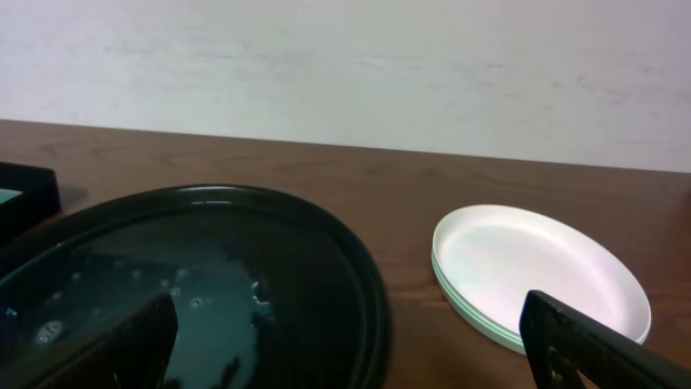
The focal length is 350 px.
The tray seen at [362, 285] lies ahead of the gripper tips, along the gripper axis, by 189 millimeters.
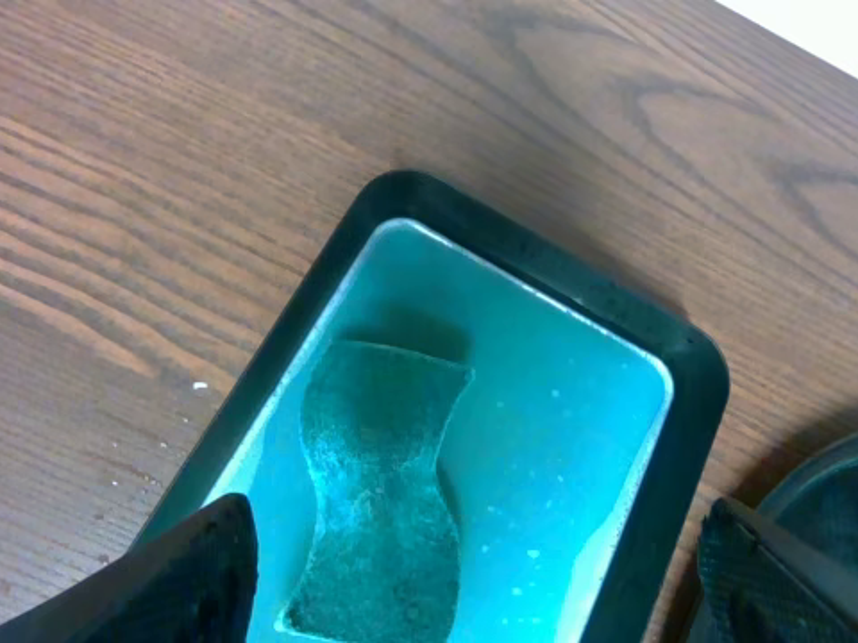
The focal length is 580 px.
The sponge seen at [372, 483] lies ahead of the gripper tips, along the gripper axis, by 107 millimeters.
